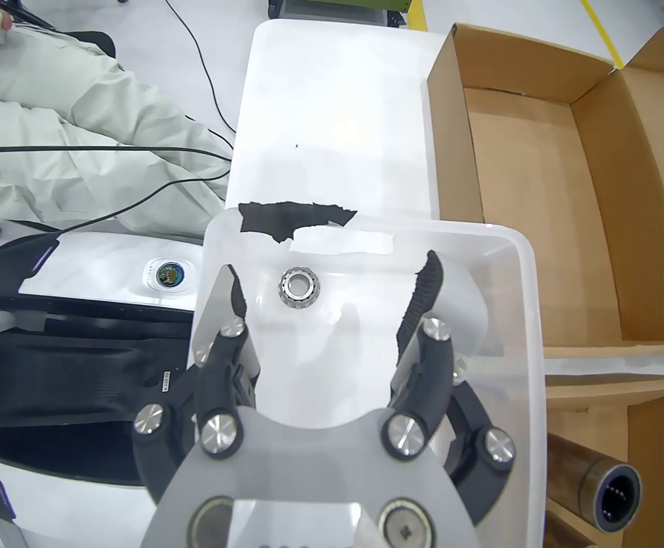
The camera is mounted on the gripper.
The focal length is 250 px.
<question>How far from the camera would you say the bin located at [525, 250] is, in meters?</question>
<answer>~0.14 meters</answer>
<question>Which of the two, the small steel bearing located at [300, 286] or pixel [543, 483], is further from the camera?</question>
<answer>the small steel bearing located at [300, 286]</answer>
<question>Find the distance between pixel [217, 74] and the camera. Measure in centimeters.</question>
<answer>~103 centimeters</answer>
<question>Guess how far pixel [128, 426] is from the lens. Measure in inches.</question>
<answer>~19 inches</answer>
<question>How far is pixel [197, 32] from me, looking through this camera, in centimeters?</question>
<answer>~108 centimeters</answer>
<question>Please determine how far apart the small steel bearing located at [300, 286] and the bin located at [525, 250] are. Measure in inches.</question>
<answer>~7 inches</answer>
